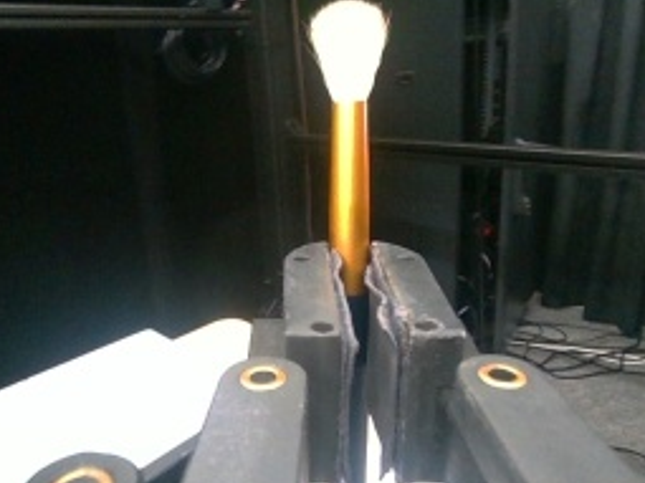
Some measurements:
Query: how much deeper in the frame is pixel (514, 51) than the brush at (350, 142)
I need it in m. Round it.
Result: 1.3 m
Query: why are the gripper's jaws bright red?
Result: they're not red, the jaws are dark grey.
Query: From the camera, how far is pixel (605, 69)? I need it in m. Round it.
Result: 1.8 m
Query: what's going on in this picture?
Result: a dark grey robot gripper is holding a makeup brush with pale bristles and a shiny gold section, with a dark background and some loose cables on the floor.
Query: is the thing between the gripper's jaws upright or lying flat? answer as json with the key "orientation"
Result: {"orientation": "upright"}
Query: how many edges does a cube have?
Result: a cube has 12 edges.
